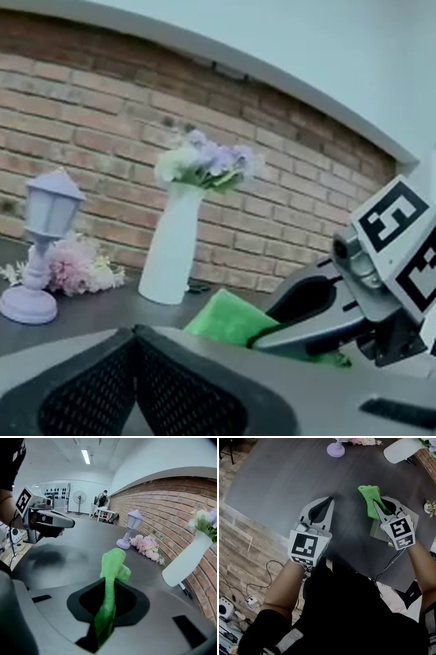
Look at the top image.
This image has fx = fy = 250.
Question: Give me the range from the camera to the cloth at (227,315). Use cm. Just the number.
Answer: 23.0

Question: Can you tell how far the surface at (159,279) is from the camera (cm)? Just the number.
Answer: 47.6

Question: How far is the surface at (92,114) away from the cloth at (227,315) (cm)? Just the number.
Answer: 63.9

